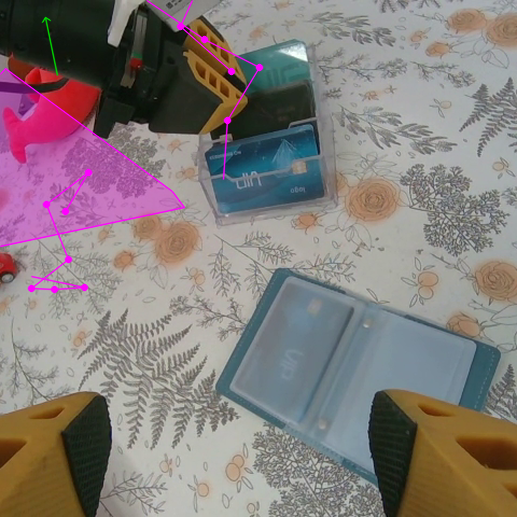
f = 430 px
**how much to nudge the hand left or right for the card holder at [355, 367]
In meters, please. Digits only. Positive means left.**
-0.076

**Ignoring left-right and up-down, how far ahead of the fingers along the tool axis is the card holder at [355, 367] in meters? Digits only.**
0.147

